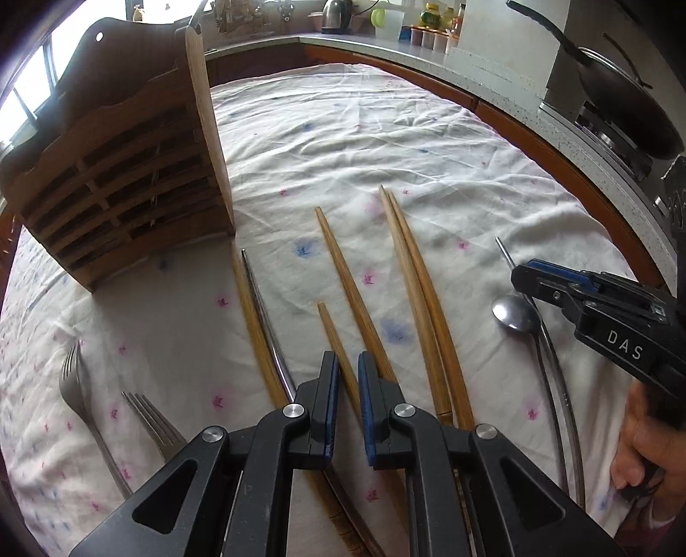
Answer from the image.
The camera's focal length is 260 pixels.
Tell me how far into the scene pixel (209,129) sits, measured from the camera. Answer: 0.133 m
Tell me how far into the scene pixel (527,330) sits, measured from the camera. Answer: 0.150 m
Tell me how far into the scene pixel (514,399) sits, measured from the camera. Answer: 0.135 m
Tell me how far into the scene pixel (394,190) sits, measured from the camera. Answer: 0.222 m
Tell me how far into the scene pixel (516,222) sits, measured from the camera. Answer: 0.212 m
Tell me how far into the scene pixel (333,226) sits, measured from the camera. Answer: 0.196 m
